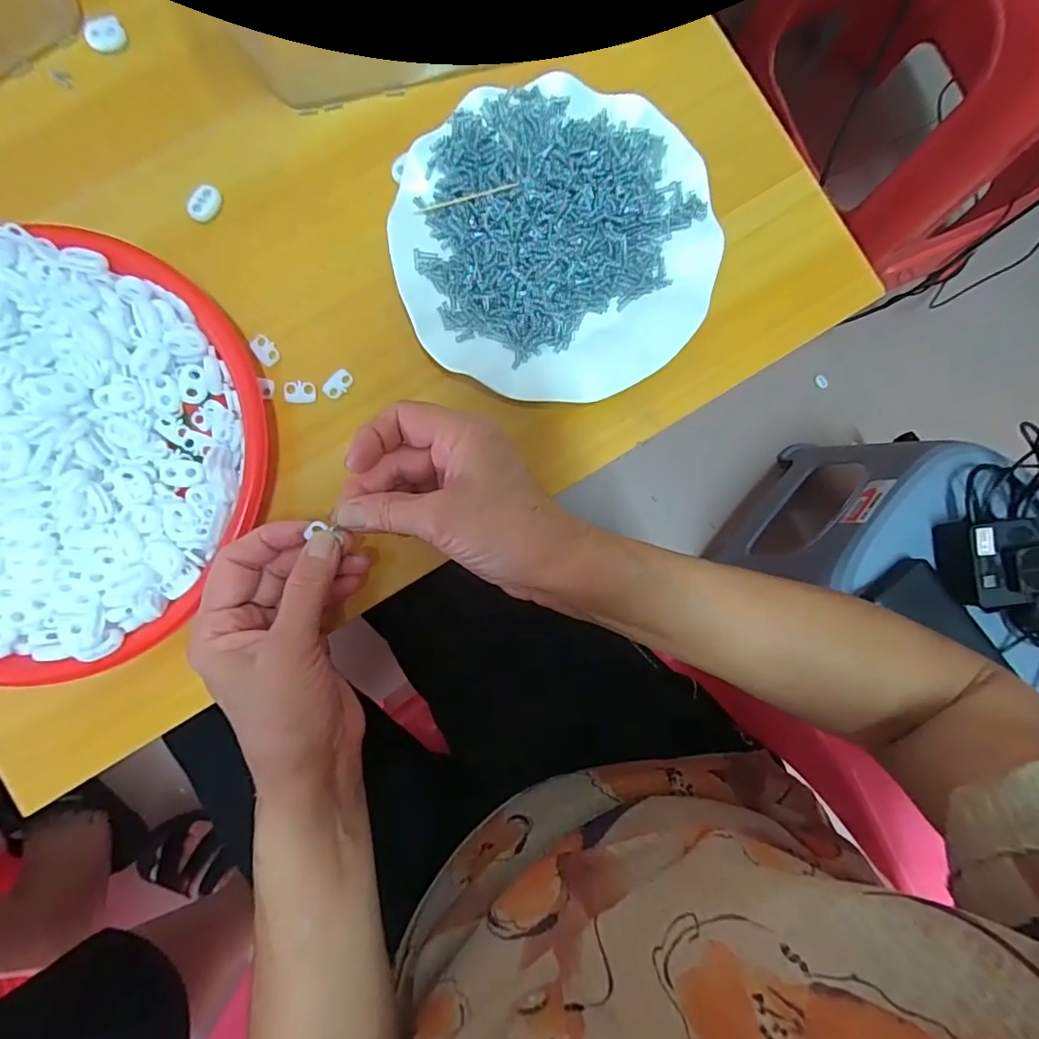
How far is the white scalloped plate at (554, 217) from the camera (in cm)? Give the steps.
Opposite edges: (387, 236), (724, 236)
Real size ≈ 19.3 cm
Size in pixels = 724 - 387 = 337 px
Focal length ≈ 520 px
Distance = focal length · real size / size in pixels = 520 · 19.3 / 337 = 29.8 cm
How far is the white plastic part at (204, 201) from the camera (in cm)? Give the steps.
Opposite edges: (204, 183), (204, 223)
Real size ≈ 2.3 cm
Size in pixels = 223 - 183 = 40 px
Distance = focal length · real size / size in pixels = 520 · 2.3 / 40 = 29.9 cm
